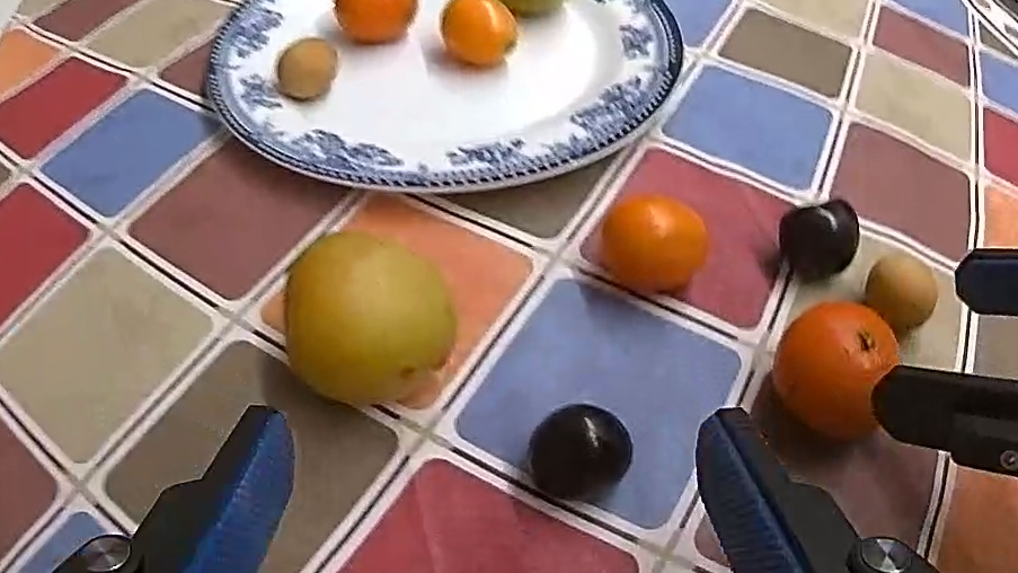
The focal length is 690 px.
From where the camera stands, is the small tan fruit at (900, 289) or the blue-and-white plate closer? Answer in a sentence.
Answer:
The small tan fruit is closest.
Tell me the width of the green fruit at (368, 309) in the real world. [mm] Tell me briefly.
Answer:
Something like 44 millimetres.
